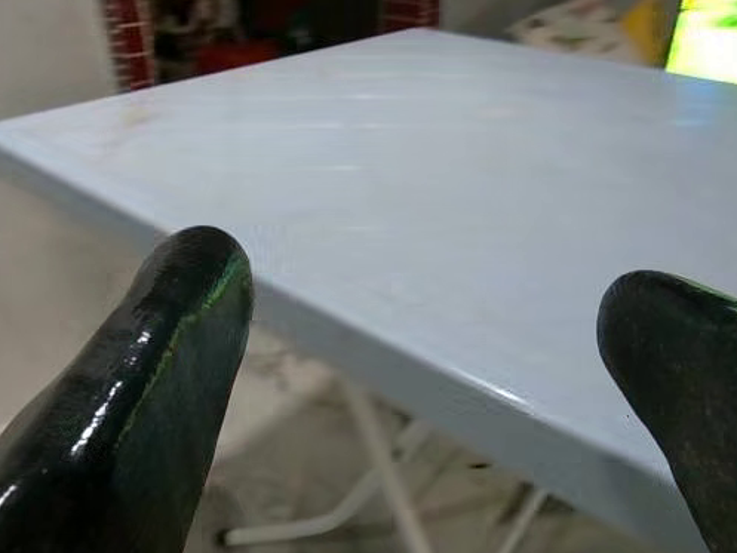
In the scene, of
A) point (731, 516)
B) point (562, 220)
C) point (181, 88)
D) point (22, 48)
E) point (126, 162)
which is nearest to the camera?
point (731, 516)

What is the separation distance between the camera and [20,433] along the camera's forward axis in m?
0.060

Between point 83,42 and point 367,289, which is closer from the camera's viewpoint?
point 367,289

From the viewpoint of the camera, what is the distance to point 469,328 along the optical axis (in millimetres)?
312

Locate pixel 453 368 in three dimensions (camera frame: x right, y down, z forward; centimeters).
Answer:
(4.1, 4.4, 29.2)

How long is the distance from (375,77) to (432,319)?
0.592m

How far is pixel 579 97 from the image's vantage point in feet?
2.649

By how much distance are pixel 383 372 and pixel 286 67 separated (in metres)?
0.657

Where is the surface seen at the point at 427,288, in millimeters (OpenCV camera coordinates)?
(34, 6, 348)

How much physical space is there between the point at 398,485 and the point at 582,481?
48.5 centimetres

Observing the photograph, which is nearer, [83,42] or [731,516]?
[731,516]

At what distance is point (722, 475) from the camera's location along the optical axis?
0.073 m

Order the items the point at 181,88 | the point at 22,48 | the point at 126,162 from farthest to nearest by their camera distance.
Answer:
the point at 22,48 → the point at 181,88 → the point at 126,162

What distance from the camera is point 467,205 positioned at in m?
0.441

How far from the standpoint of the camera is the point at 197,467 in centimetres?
8.1

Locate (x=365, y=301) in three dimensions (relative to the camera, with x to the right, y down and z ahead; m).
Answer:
(-0.001, 0.014, 0.335)

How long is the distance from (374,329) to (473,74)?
638 millimetres

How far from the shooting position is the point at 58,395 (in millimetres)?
63

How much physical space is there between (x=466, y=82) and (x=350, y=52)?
207 millimetres

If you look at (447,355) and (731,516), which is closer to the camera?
(731,516)

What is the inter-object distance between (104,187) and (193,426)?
459 mm

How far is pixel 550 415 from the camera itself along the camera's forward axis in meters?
0.261

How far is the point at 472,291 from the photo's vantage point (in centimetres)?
34.3
